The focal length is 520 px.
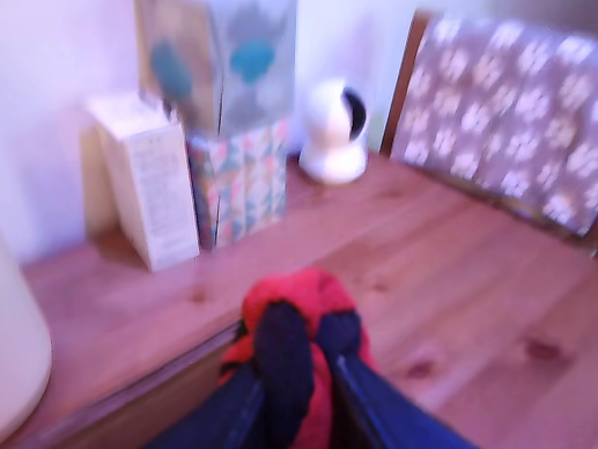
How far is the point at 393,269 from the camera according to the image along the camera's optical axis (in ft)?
1.789

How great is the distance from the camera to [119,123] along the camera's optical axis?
0.481 m

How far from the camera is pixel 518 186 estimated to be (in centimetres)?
63.7

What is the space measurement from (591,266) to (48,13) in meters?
0.572

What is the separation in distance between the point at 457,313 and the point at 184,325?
0.837ft

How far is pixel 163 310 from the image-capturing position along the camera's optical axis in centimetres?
49.1

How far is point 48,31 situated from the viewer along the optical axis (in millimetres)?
458

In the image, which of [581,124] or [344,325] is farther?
[581,124]

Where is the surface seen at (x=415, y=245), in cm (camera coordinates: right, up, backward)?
(12.8, -2.4, -57.7)

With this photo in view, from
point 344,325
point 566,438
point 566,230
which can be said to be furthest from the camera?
point 566,230

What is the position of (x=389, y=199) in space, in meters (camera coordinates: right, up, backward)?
(0.112, 0.031, -0.655)

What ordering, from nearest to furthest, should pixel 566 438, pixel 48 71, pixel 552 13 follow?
pixel 566 438 < pixel 48 71 < pixel 552 13

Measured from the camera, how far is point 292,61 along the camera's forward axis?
0.528 metres

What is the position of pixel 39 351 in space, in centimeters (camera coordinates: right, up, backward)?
(-19.7, -9.7, -39.0)

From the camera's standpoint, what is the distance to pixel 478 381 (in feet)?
1.403

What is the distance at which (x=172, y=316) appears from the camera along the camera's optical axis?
1.594 feet

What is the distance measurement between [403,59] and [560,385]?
0.452 meters

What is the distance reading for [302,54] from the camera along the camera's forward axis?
64.5 cm

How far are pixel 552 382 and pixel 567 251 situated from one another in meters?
0.192

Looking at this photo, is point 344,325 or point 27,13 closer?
point 344,325

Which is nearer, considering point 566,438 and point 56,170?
point 566,438

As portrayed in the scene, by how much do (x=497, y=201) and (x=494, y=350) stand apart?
26.0 centimetres

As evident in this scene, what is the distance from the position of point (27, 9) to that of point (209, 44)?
15.4 cm
